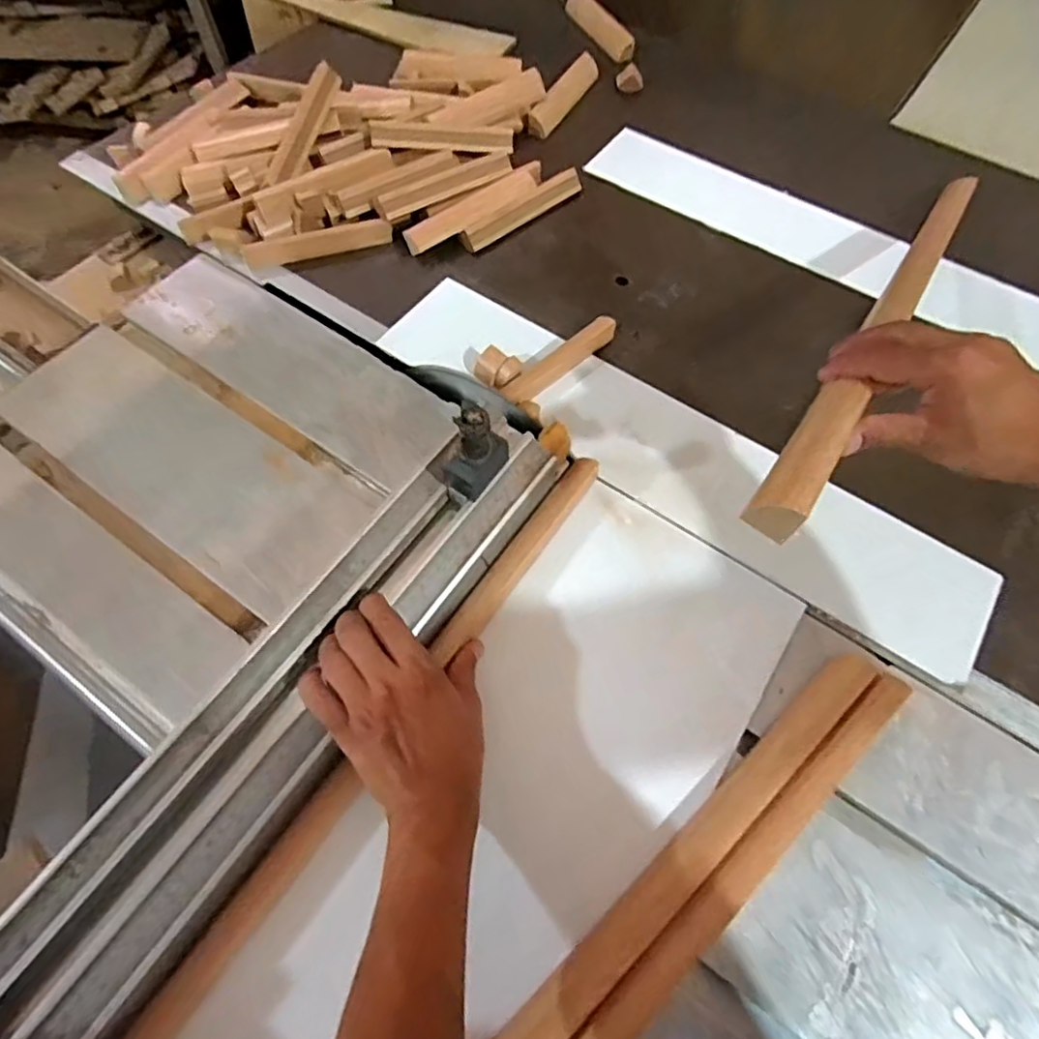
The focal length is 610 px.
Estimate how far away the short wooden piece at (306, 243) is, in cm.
68.0
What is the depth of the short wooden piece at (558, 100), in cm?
81.2
